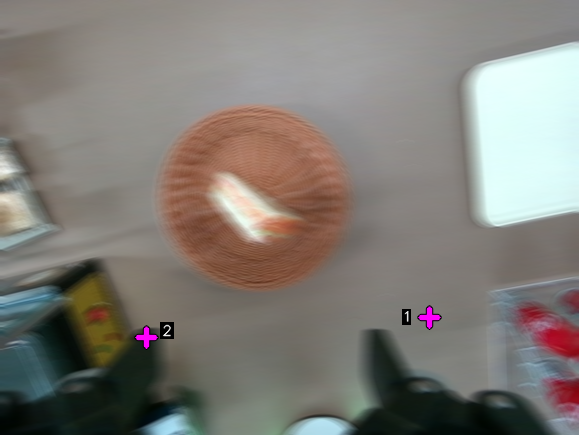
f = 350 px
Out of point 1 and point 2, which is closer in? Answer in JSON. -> {"answer": "point 2"}
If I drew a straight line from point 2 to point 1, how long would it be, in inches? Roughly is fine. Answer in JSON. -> {"answer_in": 25}
